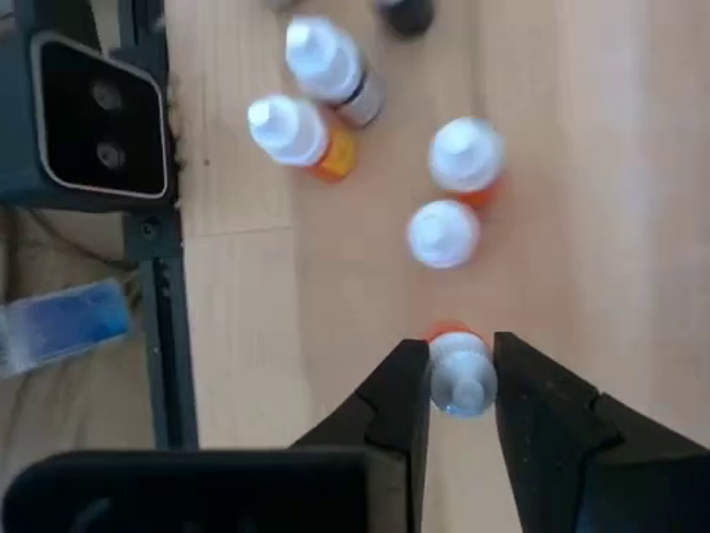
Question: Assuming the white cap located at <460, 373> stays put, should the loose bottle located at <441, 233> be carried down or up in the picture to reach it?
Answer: down

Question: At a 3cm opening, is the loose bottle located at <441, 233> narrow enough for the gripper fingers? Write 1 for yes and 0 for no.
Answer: 1

